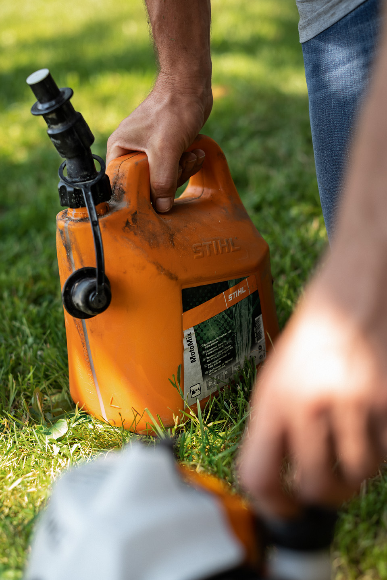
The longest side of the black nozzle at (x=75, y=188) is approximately 8 inches.
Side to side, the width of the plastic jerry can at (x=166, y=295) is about 8 inches.
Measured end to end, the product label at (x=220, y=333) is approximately 5 inches.
